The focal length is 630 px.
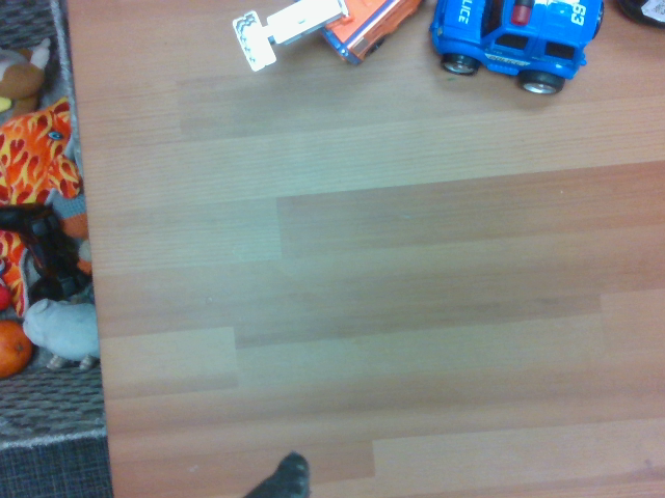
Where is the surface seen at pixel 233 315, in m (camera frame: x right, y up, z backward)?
(-0.066, -0.048, -0.414)

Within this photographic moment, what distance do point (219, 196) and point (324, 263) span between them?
3.23 inches

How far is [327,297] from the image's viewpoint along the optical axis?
0.414 meters

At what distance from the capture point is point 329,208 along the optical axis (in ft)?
1.363

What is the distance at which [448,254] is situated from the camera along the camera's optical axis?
16.31 inches

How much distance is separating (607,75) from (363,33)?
0.164 meters

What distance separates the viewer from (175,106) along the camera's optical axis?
1.371 ft

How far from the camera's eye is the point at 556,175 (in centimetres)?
41.4

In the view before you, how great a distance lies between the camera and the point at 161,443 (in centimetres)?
41.2

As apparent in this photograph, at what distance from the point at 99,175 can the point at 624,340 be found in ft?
1.181

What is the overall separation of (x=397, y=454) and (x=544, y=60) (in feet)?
0.866

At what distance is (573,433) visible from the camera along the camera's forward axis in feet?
1.350

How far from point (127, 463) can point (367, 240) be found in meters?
0.213

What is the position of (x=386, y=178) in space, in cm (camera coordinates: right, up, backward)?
(3.4, 4.2, -41.6)

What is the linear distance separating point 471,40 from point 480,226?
117 mm

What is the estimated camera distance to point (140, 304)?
41.5cm

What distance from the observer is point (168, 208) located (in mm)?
416

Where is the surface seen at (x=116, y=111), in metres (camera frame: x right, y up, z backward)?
(-0.143, 0.087, -0.418)
